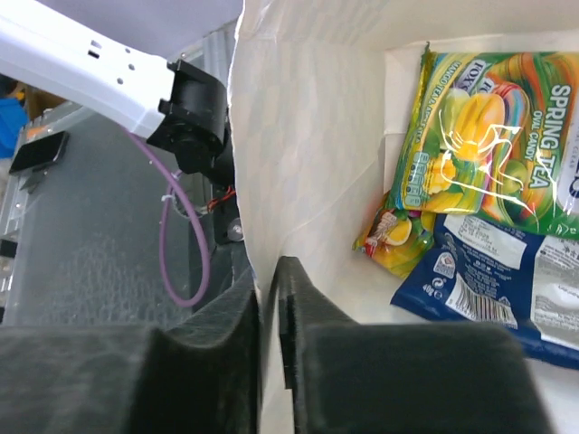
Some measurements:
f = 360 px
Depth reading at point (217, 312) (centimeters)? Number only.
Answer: 8.6
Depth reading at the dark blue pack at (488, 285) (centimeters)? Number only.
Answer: 23.9
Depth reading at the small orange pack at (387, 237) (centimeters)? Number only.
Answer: 27.3
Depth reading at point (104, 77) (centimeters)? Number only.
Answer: 29.0
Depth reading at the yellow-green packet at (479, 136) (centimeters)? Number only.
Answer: 25.1
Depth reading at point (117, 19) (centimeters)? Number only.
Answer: 55.0
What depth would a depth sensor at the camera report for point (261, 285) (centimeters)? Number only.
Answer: 10.9
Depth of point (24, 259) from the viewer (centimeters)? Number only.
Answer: 59.6
